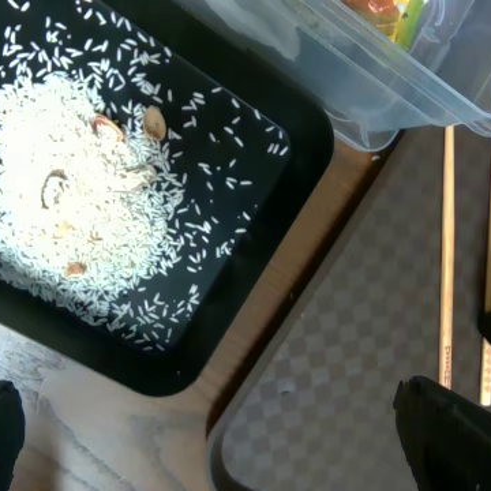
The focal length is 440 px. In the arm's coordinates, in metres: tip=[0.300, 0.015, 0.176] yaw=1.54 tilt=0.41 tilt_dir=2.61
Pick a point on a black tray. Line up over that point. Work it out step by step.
Black tray: at (292, 162)
Going straight down, the gripper lands at: (144, 270)
Offset right in the image ≈ 0.092 m
Offset up in the image ≈ 0.067 m
Image right, in the arm's axes = (cos(yaw), sin(yaw)) = (cos(1.54), sin(1.54)) = (0.031, 1.000)
Image up, in the arm's axes = (-sin(yaw), cos(yaw)) = (-1.000, 0.031)
Move = offset right × image right + offset up × image up = 0.092 × (0.031, 1.000) + 0.067 × (-1.000, 0.031) = (-0.064, 0.094) m
Target = tip + move = (0.300, 0.015) + (-0.064, 0.094) = (0.236, 0.109) m
Distance to move = √((-0.064)² + 0.094²) = 0.114 m
Lined up to begin with (within 0.02 m)? 0.114 ≥ 0.02, so no
